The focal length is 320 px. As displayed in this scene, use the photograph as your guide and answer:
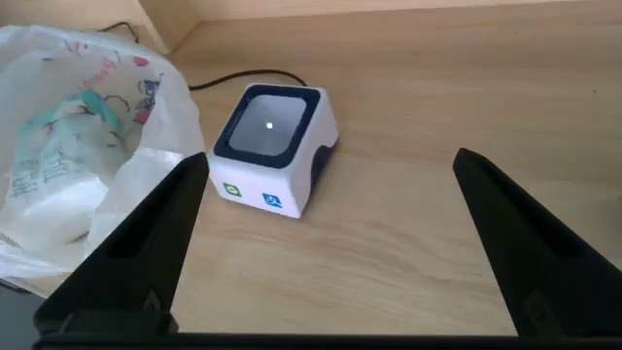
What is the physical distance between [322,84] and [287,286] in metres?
0.277

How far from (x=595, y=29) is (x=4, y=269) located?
2.229ft

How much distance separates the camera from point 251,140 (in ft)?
0.985

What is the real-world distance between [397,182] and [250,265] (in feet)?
0.517

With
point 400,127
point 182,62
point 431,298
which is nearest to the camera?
point 431,298

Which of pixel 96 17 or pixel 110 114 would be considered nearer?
pixel 110 114

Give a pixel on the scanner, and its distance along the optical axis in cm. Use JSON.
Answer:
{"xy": [275, 145], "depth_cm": 29.0}

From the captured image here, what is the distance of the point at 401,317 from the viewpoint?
0.764 ft

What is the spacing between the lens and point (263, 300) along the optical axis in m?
0.255

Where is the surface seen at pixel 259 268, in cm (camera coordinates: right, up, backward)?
(-4.5, -8.2, -27.4)

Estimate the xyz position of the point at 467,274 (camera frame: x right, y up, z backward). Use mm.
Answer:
(121, -78, -244)

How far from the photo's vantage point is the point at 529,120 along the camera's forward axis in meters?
0.330

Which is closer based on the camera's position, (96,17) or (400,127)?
(400,127)

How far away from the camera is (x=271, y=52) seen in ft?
1.674

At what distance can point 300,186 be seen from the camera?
286 millimetres

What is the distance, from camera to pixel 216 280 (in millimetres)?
272

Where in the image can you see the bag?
[145,145]

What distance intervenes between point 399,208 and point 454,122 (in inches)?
5.05

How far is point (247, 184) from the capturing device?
290 millimetres
